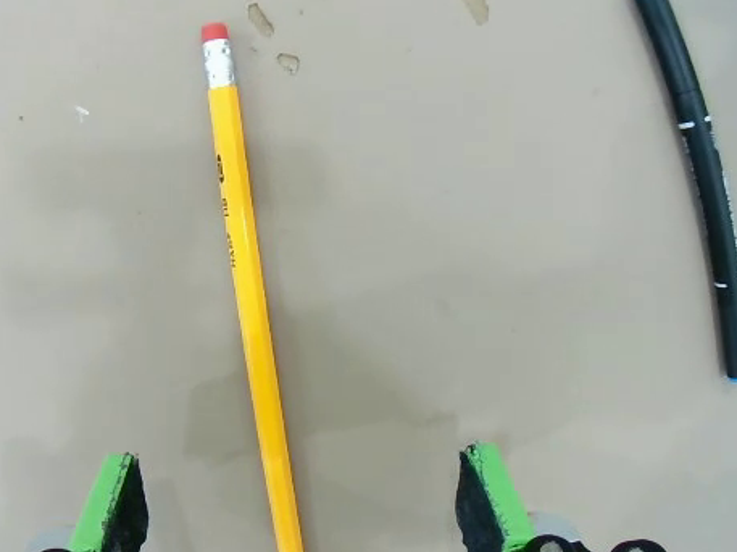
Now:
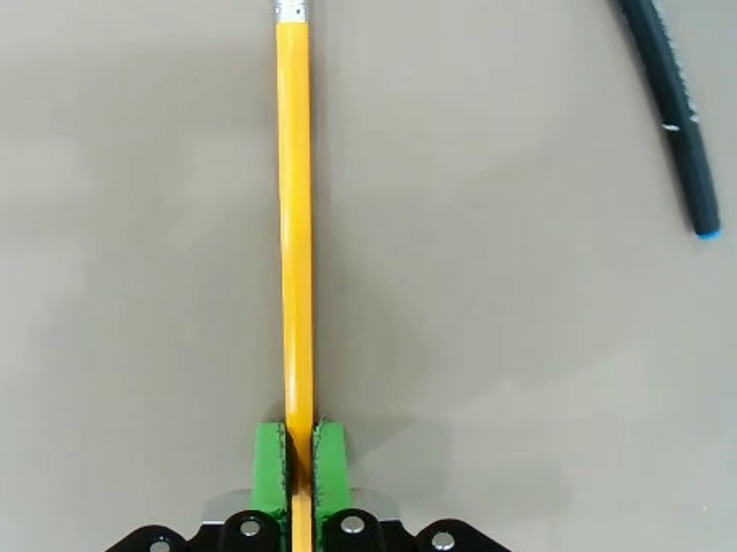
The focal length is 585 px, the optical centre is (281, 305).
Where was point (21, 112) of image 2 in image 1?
[191, 179]
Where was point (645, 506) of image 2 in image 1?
out of view
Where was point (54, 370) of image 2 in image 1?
[161, 419]
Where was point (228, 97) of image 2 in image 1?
[379, 208]
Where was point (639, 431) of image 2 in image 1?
hidden
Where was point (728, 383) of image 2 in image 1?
[735, 510]
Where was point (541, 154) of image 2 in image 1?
[616, 296]
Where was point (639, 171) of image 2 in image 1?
[689, 320]
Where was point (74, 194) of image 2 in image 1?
[225, 264]
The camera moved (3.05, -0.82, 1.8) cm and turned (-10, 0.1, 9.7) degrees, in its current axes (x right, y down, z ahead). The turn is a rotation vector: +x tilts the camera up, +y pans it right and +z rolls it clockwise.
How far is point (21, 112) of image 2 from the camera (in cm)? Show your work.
In image 1: (191, 179)
Lens distortion: too large to triangulate
Estimated depth ≈ 12.5 cm
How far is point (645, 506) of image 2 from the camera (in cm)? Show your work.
In image 1: out of view, so can't triangulate
Estimated depth ≈ 17.8 cm
